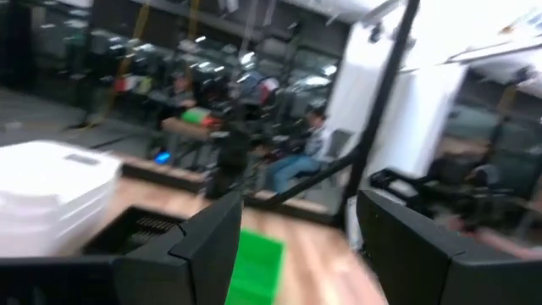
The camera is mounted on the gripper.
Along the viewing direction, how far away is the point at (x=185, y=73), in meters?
4.001 meters
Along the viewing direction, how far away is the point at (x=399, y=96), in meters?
4.256 meters
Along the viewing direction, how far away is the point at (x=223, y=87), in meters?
4.071 meters
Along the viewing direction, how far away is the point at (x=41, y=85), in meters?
3.930 meters
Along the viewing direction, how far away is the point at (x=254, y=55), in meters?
4.009 meters
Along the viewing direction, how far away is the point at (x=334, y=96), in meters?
4.316 meters
